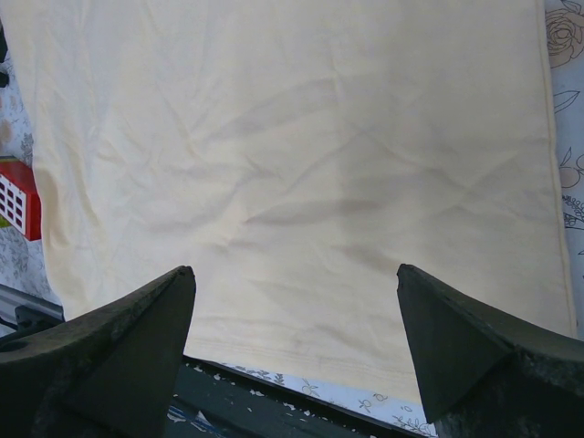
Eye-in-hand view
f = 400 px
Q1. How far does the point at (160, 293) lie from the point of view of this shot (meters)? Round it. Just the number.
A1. 0.11

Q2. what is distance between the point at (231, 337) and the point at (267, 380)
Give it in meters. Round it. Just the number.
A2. 0.05

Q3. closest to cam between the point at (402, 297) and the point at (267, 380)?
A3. point at (402, 297)

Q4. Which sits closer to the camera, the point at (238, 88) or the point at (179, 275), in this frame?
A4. point at (179, 275)

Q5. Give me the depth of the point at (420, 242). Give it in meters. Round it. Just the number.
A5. 0.24

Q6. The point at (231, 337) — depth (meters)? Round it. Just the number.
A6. 0.35

